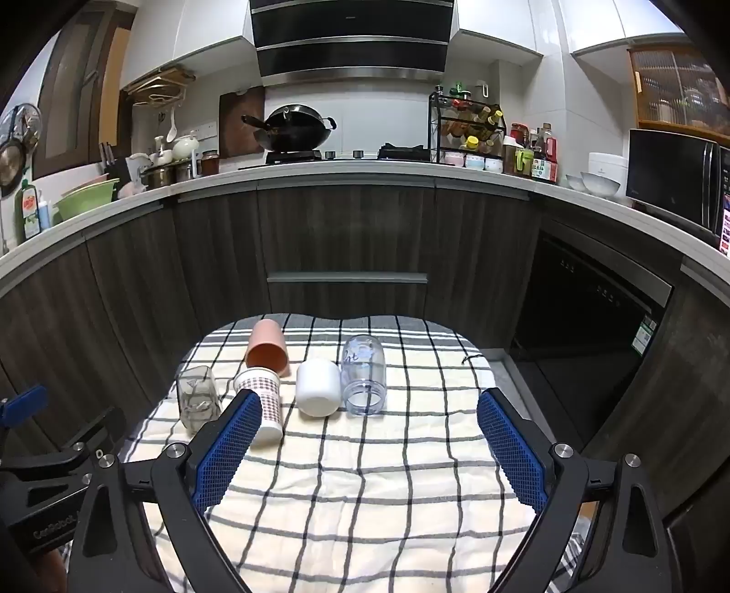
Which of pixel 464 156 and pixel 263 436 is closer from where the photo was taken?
pixel 263 436

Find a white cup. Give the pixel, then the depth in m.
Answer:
(318, 388), 0.364 m

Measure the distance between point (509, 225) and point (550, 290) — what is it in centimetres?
27.0

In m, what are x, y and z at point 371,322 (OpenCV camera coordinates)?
(0.004, 0.020, 0.612)

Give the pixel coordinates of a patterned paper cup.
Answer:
(265,402)

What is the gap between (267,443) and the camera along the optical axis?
33.8cm

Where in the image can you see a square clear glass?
(197, 404)

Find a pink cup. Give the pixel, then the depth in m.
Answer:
[268, 349], 0.434 m

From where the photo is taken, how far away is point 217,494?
0.062 metres

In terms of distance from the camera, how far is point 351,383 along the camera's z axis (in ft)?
1.238

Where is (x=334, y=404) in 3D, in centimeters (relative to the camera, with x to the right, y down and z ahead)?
(-4.8, 12.5, 37.0)

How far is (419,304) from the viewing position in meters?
1.044

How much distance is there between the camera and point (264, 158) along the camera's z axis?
123.0cm

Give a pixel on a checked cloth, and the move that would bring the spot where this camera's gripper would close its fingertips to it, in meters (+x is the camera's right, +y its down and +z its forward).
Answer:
(388, 479), offset (0.022, 0.166, 0.170)

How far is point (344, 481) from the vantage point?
0.295 metres

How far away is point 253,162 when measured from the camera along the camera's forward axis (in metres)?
1.229

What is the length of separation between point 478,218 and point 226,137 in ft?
4.314

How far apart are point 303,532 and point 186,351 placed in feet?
3.394

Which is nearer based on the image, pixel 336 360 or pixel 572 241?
pixel 336 360

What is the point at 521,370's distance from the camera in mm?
1004

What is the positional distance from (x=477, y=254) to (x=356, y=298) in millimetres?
471

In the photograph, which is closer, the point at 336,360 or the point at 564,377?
the point at 336,360
